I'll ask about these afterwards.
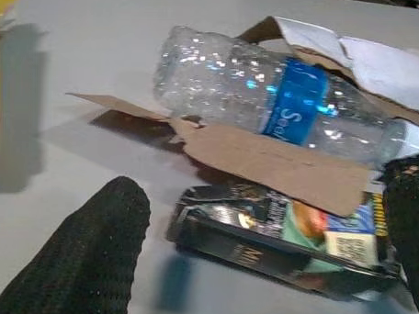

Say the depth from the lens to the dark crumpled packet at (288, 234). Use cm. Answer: approximately 14 cm
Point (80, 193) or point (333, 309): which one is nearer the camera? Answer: point (333, 309)
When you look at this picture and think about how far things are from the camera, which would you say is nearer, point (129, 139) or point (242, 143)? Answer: point (242, 143)
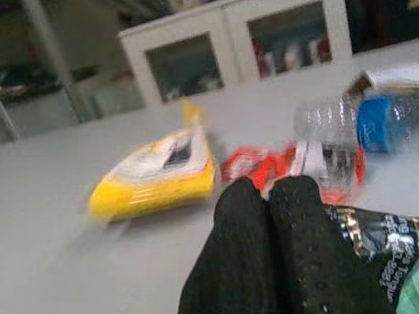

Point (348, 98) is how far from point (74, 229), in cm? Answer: approximately 29 cm
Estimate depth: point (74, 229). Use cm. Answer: approximately 38 cm
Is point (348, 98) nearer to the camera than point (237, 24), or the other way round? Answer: point (348, 98)
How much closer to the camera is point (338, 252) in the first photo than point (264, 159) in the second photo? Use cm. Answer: 23 cm
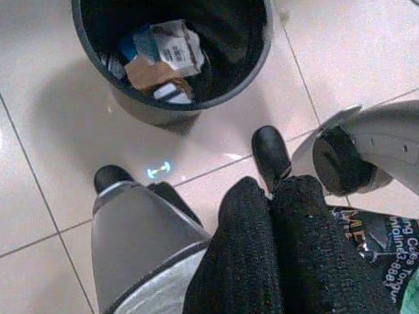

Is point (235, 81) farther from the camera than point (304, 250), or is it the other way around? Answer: point (235, 81)
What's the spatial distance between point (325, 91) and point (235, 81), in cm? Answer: approximately 33 cm
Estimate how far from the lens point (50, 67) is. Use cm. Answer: approximately 68 cm
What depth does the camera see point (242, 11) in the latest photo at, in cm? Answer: approximately 58 cm
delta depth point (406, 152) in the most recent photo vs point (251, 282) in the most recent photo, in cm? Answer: approximately 25 cm
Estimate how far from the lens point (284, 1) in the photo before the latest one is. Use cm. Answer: approximately 115 cm
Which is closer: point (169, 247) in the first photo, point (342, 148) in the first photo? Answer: point (169, 247) in the first photo
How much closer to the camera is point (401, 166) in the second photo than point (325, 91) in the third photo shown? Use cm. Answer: 51 cm
